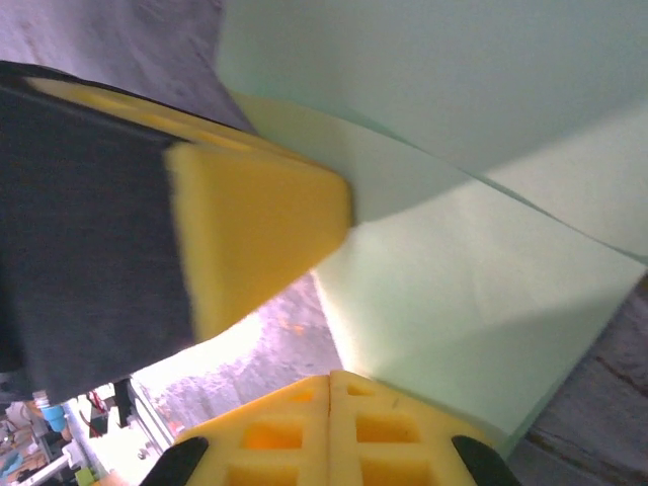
Q1. Depth to the spot at <465, 210>, please. (Unit: cm) Say it as you would aloud.
A1. Seven centimetres.

Q2. Estimate the distance between the camera and the spot at <601, 447>. (Unit: cm) Say it as you would aloud.
A2. Seven centimetres.

Q3. Estimate the true distance between the spot at <407, 80> and the spot at <601, 447>. (Unit: cm) Say it as you would aloud.
A3. Seven centimetres.

Q4. Compare the depth of the spot at <190, 399> and the spot at <407, 80>. Which is farther?
A4. The spot at <190, 399>.

